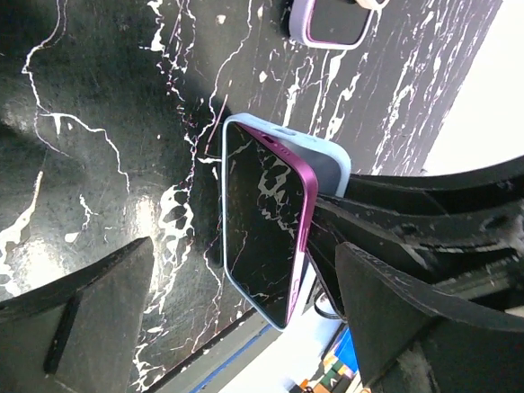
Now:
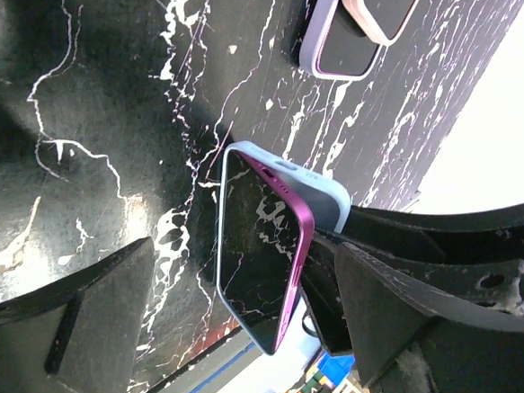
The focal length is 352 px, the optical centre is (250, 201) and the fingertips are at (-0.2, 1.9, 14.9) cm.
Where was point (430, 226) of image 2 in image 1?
[432, 186]
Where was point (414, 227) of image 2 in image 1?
[416, 189]
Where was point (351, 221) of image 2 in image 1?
[353, 188]
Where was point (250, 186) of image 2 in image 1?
[251, 161]
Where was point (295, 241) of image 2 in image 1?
[296, 216]
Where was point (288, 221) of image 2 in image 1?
[288, 196]
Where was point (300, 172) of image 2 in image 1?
[299, 136]
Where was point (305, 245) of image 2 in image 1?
[309, 208]
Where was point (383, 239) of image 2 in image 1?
[386, 201]
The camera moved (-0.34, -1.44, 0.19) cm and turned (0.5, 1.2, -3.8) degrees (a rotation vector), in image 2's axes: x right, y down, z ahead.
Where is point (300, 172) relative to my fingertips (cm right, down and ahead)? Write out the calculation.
In image 1: (299, 136)
Lens distortion: small
Without the rotation = (299, 136) rotated by (-0.5, -1.2, 3.8) degrees = (296, 142)
Parallax in y = 142 - 172 = -30 px
Pixels from centre = 142 - 201 = -59 px
Depth = (focal length * move down - pixels from centre * move ahead) / parallax = (352 * (-1.44) - (-59) * 0.19) / (-30) = (-506.88 - (-11.21)) / (-30) = -495.67 / (-30) = 16.5 cm
Right of the camera = (x - centre x) * depth / focal length = (300 - 250) * 16.5 / 352 = 2.3 cm
Down from the camera = (y - centre y) * depth / focal length = (172 - 201) * 16.5 / 352 = -1.4 cm
From the fingertips = (right, down, depth) - fingertips = (2.3, -1.4, 16.5) - (-0.2, 1.9, 14.9) = (2.5, -3.3, 1.6) cm
Would closing now pinch that exact spot? no
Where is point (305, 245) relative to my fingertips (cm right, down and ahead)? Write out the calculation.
In image 1: (309, 208)
Lens distortion: small
Without the rotation = (309, 208) rotated by (-0.5, -1.2, 3.8) degrees = (301, 215)
Parallax in y = 215 - 245 = -30 px
Pixels from centre = 215 - 201 = 14 px
Depth = (focal length * move down - pixels from centre * move ahead) / parallax = (352 * (-1.44) - 14 * 0.19) / (-30) = (-506.88 - 2.66) / (-30) = -509.54 / (-30) = 17.0 cm
Right of the camera = (x - centre x) * depth / focal length = (305 - 250) * 17.0 / 352 = 2.7 cm
Down from the camera = (y - centre y) * depth / focal length = (245 - 201) * 17.0 / 352 = 2.1 cm
From the fingertips = (right, down, depth) - fingertips = (2.7, 2.1, 17.0) - (-0.2, 1.9, 14.9) = (2.9, 0.2, 2.1) cm
Would closing now pinch that exact spot? maybe
